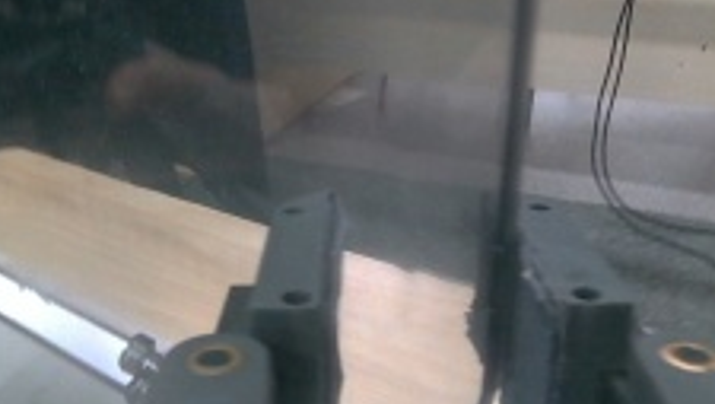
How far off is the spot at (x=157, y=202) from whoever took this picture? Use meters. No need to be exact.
approx. 0.15 meters
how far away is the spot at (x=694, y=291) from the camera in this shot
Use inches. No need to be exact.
approx. 47 inches
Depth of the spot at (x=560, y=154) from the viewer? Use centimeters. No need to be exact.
approx. 145 centimeters
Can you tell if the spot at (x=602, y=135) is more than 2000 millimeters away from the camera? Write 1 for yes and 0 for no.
0
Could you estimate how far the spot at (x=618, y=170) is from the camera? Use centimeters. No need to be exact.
approx. 139 centimeters
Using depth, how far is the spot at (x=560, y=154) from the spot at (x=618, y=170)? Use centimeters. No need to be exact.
approx. 12 centimeters
